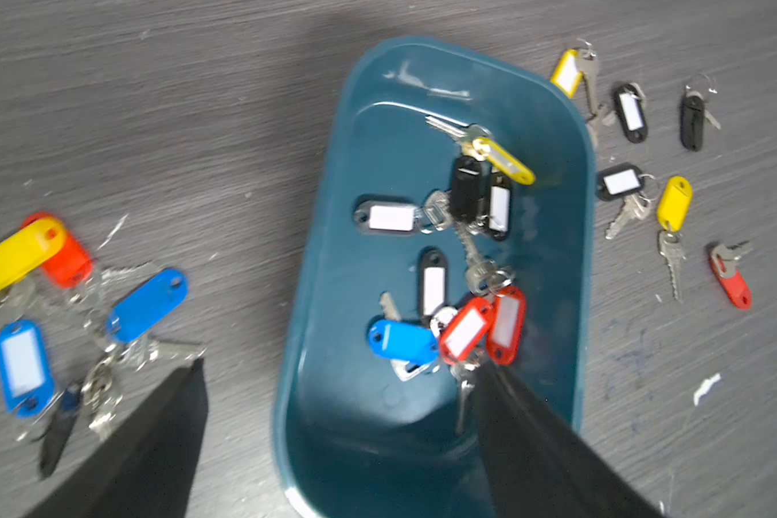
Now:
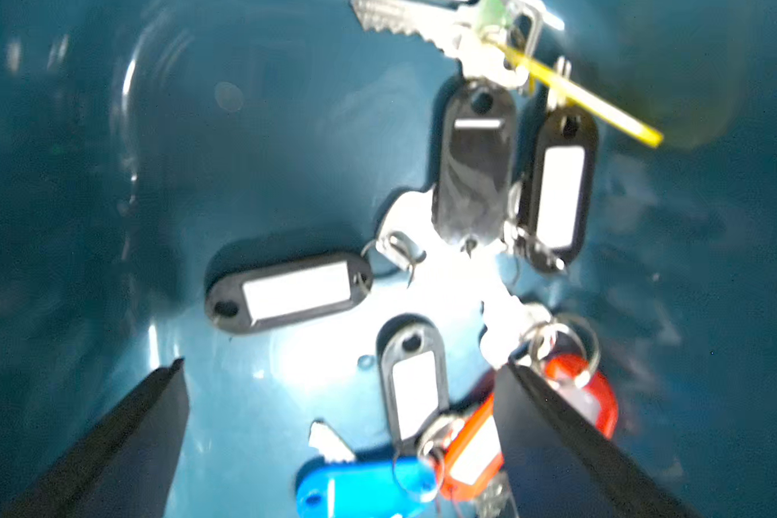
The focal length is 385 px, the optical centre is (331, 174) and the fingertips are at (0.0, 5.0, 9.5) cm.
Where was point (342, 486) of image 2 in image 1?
[393, 332]
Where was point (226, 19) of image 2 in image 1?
[386, 113]
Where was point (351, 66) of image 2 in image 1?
[423, 140]
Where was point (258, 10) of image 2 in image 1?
[396, 113]
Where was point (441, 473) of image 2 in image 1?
[441, 340]
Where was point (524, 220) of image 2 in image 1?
[485, 212]
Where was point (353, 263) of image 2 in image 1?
[414, 213]
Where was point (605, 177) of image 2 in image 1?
[517, 205]
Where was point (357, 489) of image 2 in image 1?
[400, 337]
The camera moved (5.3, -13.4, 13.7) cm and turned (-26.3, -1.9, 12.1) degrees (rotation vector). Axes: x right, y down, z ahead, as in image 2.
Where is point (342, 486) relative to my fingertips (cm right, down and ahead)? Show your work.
Same point in image 1: (393, 332)
Lens distortion: small
Corrected for the turn = (393, 332) rotated by (26.3, 1.9, -12.1) degrees = (414, 132)
Shift in y = 132 − 486 = -354 px
Pixels from centre = 132 − 174 = -42 px
Depth = (focal length × move down − pixels from centre × move ahead) / shift = (385 × (-13.4) − (-42) × 13.7) / (-354) = (-5159 − (-575.4)) / (-354) = -4583.6 / (-354) = 12.9 cm
Right of the camera ≈ 0.4 cm
Down from the camera ≈ 9.8 cm
From the fingertips = (right, down, depth) − fingertips = (0.4, 9.8, 12.9) − (0.0, 5.0, 9.5) = (0.4, 4.8, 3.4) cm
Would closing now pinch that exact spot? no
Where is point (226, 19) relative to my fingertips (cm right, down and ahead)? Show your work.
Same point in image 1: (386, 113)
Lens distortion: small
Corrected for the turn = (386, 113) rotated by (26.3, 1.9, -12.1) degrees = (374, -114)
Shift in x = 374 − 226 = 148 px
Pixels from centre = 374 − 331 = 43 px
Depth = (focal length × move right − pixels from centre × move ahead) / shift = (385 × 5.3 − 43 × 13.7) / 148 = (2040.5 − 589.1) / 148 = 1451.4 / 148 = 9.8 cm
Right of the camera ≈ -2.7 cm
Down from the camera ≈ -3.7 cm
From the fingertips = (right, down, depth) − fingertips = (-2.7, -3.7, 9.8) − (0.0, 5.0, 9.5) = (-2.7, -8.7, 0.3) cm
Would closing now pinch that exact spot? no
